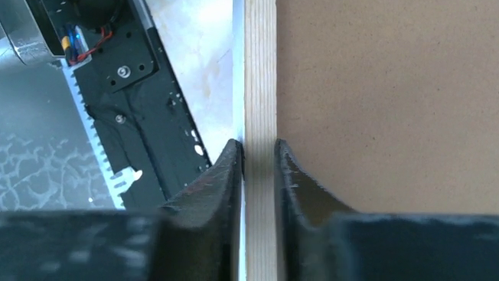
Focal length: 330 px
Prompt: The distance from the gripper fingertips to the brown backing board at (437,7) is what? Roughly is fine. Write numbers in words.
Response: one hundred thirty-four millimetres

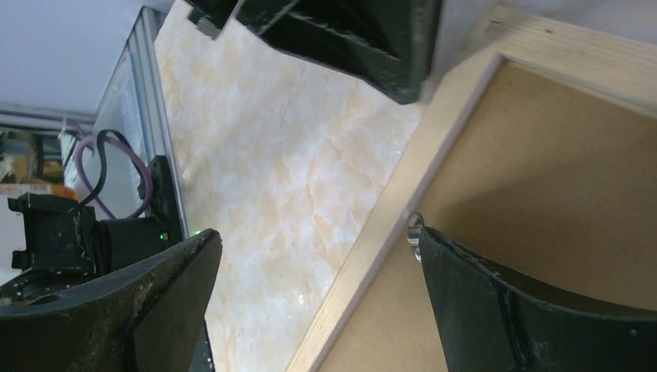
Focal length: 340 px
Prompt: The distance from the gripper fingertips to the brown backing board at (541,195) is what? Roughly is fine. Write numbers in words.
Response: eighty-nine millimetres

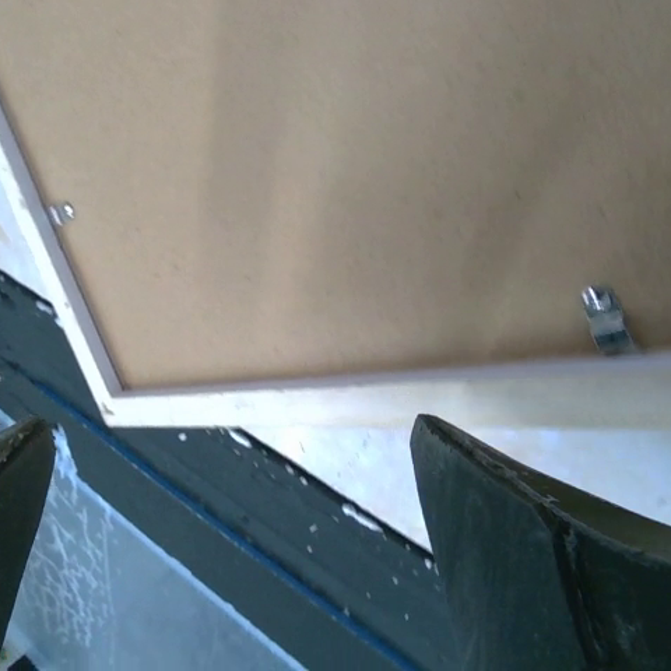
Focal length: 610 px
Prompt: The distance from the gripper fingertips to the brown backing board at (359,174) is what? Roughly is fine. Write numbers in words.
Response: eighty-four millimetres

